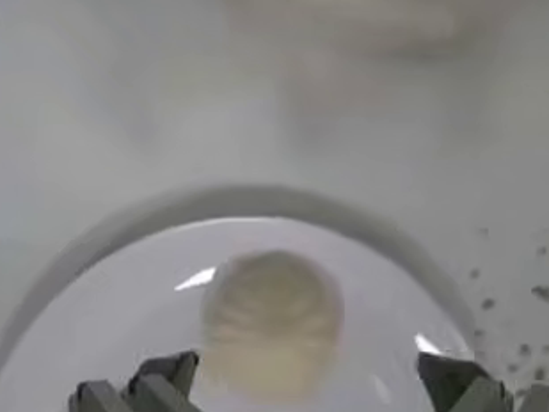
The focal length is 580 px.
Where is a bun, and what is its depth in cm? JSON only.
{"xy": [274, 322], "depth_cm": 34.5}
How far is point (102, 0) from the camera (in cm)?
35.7
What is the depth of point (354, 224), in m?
0.36
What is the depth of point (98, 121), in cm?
34.8
